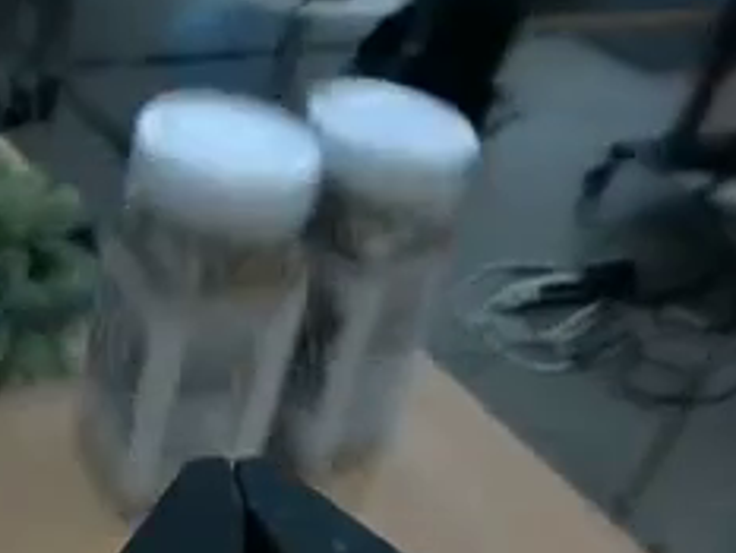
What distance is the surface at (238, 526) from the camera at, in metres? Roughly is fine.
0.09 metres
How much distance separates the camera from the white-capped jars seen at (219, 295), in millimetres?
258 millimetres
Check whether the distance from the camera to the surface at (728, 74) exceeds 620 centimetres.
No
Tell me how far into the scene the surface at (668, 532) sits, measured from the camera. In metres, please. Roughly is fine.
1.83 metres
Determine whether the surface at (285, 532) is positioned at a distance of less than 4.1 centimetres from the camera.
No
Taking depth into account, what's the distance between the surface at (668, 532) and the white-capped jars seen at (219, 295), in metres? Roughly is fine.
1.71 metres
